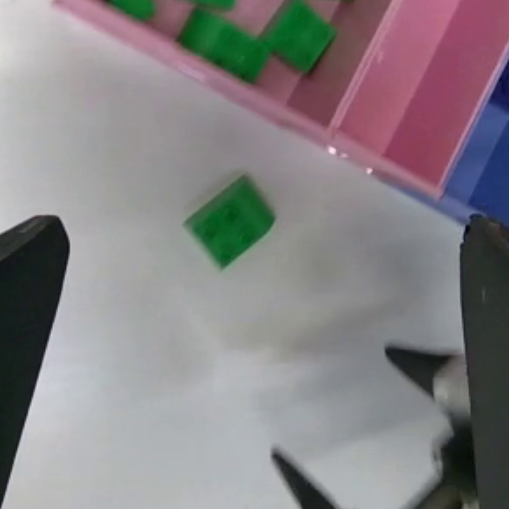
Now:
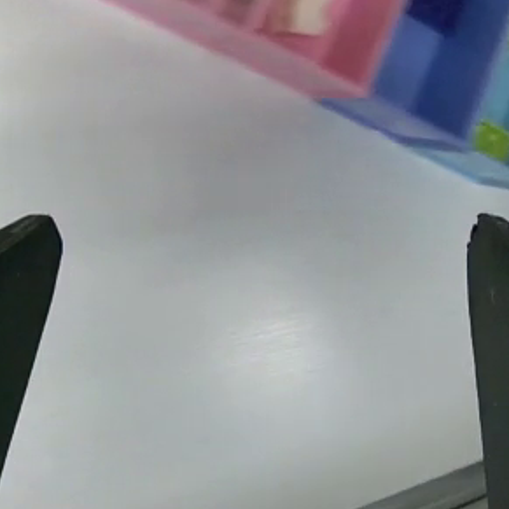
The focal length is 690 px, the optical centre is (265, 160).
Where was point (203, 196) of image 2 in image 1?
[263, 271]
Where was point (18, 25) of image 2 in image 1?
[94, 97]
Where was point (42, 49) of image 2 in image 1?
[117, 122]
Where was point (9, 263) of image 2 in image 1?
on the gripper
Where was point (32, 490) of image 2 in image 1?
out of view
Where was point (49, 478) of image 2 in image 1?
out of view
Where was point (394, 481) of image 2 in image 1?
out of view
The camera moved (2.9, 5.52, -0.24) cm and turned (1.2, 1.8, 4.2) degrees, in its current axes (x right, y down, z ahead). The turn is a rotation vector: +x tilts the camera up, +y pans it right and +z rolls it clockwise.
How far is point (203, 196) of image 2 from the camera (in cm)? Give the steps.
Match in image 1: (263, 271)
Lens distortion: small
Without the rotation = (263, 271) rotated by (-1.2, -1.8, -4.2) degrees = (250, 287)
Shift in y = 287 - 196 = 91 px
Pixels from centre = 287 - 160 = 127 px
Depth = (focal length · move down - pixels from centre · move ahead) / shift = (690 · 5.52 - 127 · (-0.24)) / 91 = (3808.8 - (-30.48)) / 91 = 3839.28 / 91 = 42.2 cm
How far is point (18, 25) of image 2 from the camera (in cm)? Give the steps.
Match in image 1: (94, 97)
Lens distortion: small
Without the rotation = (94, 97) rotated by (-1.2, -1.8, -4.2) degrees = (67, 125)
Shift in y = 125 - 25 = 100 px
Pixels from centre = 125 - 160 = -35 px
Depth = (focal length · move down - pixels from centre · move ahead) / shift = (690 · 5.52 - (-35) · (-0.24)) / 100 = (3808.8 - 8.4) / 100 = 3800.4 / 100 = 38.0 cm
